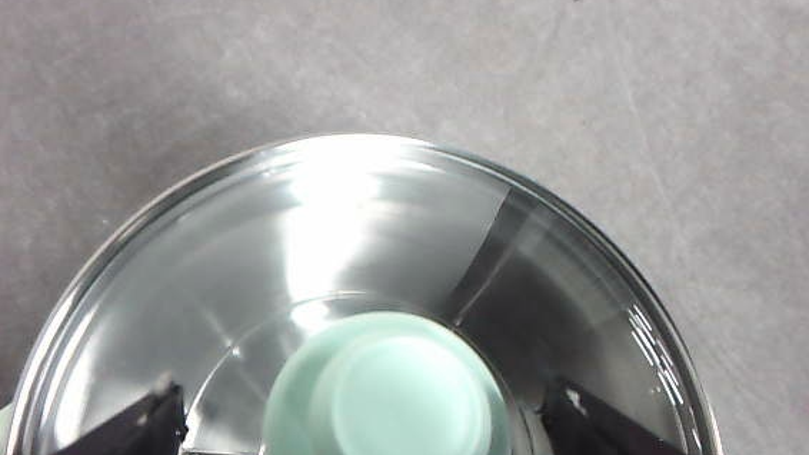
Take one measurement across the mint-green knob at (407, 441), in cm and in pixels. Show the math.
Physical size ≈ 4.9 cm
Endpoints: (260, 446), (510, 438)
Apparent size = √((510 − 260)² + (446 − 438)²) = 250 px
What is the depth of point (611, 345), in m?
0.17
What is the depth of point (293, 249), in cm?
18.0
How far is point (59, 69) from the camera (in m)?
0.35
